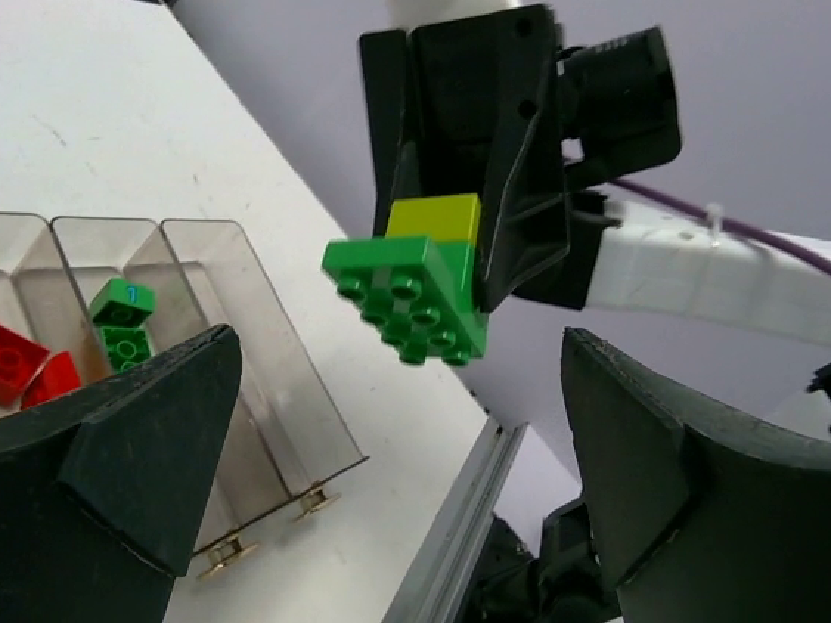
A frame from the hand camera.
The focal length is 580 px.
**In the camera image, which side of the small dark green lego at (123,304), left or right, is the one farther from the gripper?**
left

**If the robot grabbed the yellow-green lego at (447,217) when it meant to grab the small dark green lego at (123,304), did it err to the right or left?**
right

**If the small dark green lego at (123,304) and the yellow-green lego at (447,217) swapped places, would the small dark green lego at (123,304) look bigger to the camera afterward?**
yes

